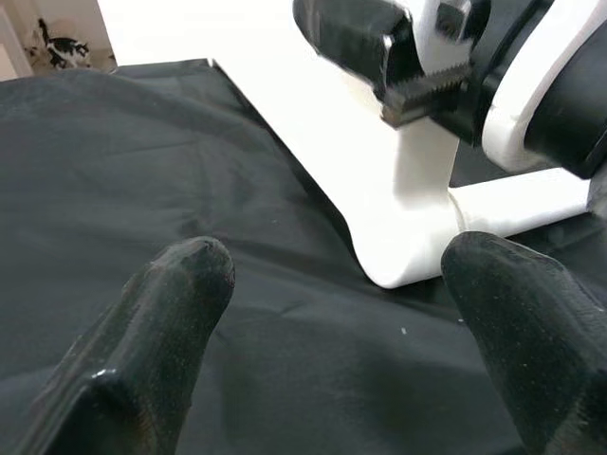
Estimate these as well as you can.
How far from the camera would you say pixel (432, 27) is? No need to be exact. Spell it out. Answer: Twelve centimetres
Guess how far pixel (72, 244) is from the lens. No need to be exact. Spell it out. Answer: Twenty-five centimetres
Work out whether pixel (284, 240) or pixel (394, 110) is the more distant one. Answer: Pixel (284, 240)
What's the camera depth reading for pixel (587, 154)? No need to be exact. Spell it out. Answer: Eleven centimetres
If I'm looking through this camera, how far away is pixel (510, 317)? No need to be exact. Spell it out. Answer: Eight centimetres
Give me the depth of pixel (380, 254). No need to be exact. Spell it out. Answer: Twenty-three centimetres
From pixel (432, 27), how far is pixel (510, 317)? No need to be exact. Spell it out. Answer: Nine centimetres
